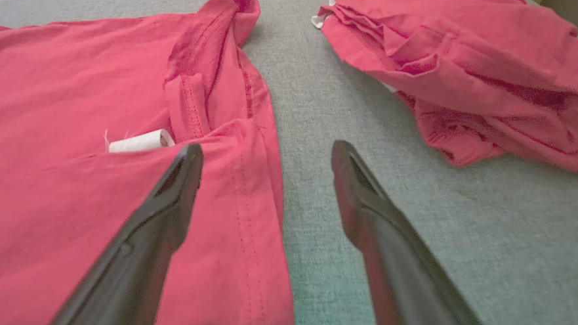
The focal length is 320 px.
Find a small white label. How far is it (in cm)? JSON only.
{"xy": [140, 140], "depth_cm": 16.4}
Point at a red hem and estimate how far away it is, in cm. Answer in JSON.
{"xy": [248, 192], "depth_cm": 14.9}
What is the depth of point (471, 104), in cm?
14.9
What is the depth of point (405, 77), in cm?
14.7
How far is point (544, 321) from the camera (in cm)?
12.7
